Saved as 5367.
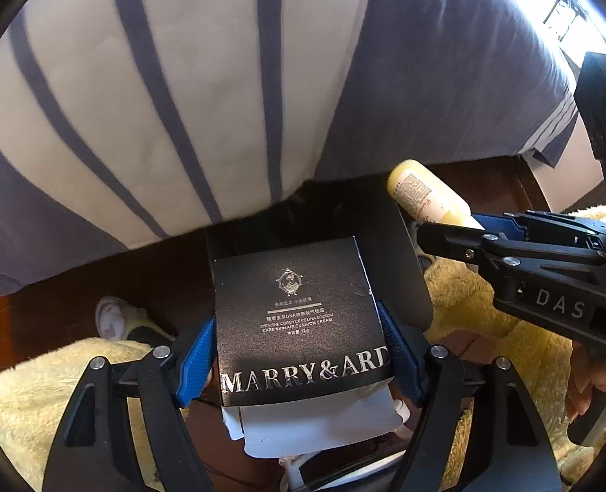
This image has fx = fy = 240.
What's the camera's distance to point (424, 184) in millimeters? Somewhere near 128 mm.
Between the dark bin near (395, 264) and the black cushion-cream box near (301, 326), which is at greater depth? The dark bin is the more distant one.
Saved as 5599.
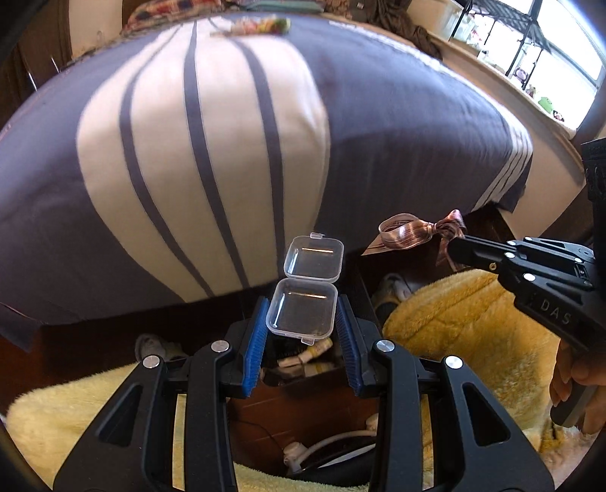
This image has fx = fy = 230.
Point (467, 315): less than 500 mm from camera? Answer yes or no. yes
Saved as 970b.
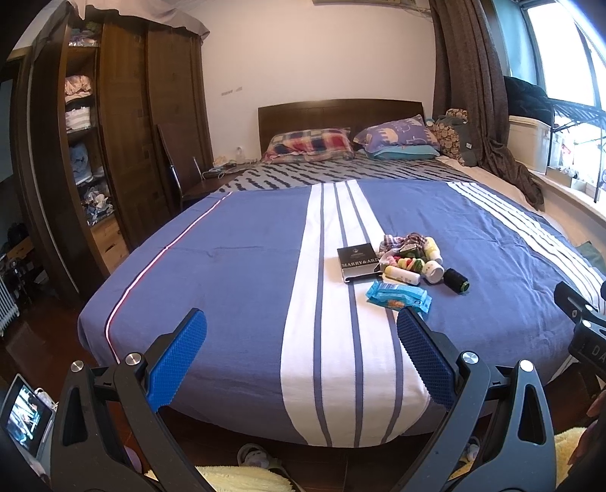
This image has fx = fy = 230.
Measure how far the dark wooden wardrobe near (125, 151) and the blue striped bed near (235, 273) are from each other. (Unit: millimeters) They're about 1334 mm apart.
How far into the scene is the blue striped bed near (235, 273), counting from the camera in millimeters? 473 mm, roughly.
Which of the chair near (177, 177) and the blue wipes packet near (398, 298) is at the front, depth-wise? The closer one is the blue wipes packet.
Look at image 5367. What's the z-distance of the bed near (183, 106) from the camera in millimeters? About 89 mm from the camera.
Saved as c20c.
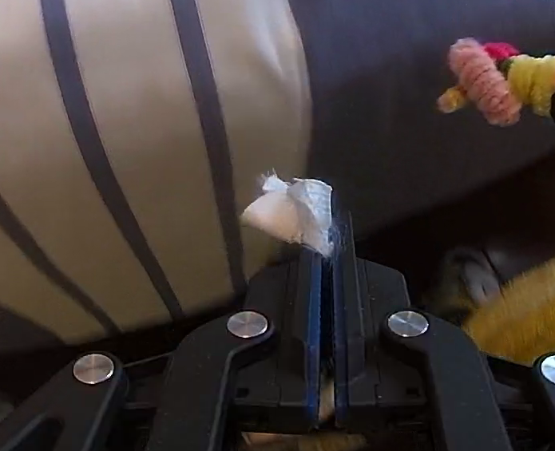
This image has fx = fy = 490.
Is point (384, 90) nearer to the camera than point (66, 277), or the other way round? Point (384, 90) is nearer the lens.
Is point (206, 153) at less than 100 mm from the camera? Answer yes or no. no
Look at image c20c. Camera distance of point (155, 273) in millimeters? Looks like 315 mm.
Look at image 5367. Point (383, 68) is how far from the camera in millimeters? About 102 mm.
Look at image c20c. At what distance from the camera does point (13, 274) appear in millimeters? Looks like 253 mm.
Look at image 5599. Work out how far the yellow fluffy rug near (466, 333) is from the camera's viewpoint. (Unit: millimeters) 265 mm, roughly.
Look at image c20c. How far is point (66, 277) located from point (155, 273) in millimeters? Somewhere around 60 mm.
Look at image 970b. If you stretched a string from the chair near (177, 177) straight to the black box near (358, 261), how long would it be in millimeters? Roughly 1582 mm.
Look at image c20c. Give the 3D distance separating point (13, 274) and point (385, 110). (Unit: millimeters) That's roughly 227 mm.
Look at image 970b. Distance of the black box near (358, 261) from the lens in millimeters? Roughly 425 mm.
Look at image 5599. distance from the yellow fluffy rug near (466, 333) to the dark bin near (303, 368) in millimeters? 347 mm or so.
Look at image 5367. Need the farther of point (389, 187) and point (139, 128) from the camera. Point (389, 187), by depth.
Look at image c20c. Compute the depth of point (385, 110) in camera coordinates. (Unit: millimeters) The depth is 250 mm.
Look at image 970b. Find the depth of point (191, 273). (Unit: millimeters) About 480 mm.
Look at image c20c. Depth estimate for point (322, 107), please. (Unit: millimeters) Around 230 mm.
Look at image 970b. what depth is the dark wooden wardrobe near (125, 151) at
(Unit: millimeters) It's roughly 1076 mm from the lens.
